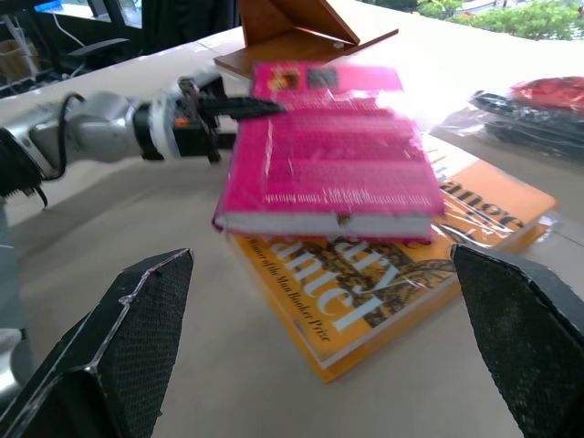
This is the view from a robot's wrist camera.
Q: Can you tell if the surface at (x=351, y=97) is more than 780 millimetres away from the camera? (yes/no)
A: no
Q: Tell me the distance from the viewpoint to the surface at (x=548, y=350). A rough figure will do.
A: About 63 millimetres from the camera.
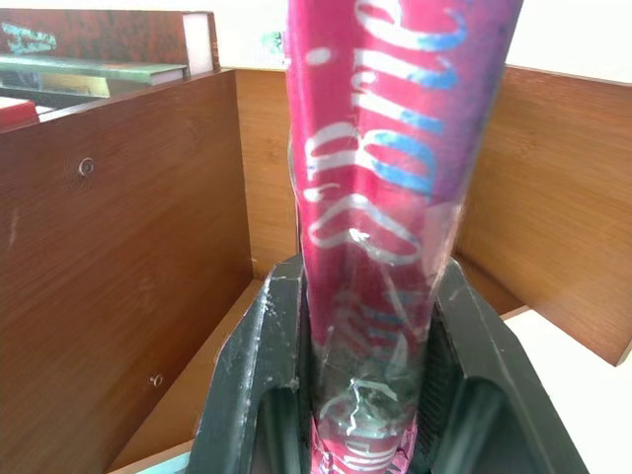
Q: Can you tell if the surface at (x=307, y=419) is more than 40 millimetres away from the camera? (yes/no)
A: yes
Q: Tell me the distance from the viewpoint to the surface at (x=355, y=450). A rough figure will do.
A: About 66 millimetres from the camera.
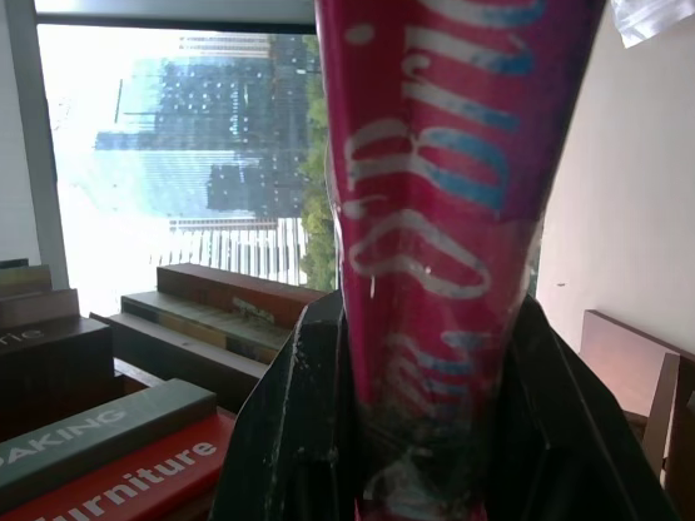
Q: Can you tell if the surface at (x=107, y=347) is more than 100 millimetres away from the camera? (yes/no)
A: yes
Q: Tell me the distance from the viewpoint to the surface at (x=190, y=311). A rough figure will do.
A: About 369 millimetres from the camera.
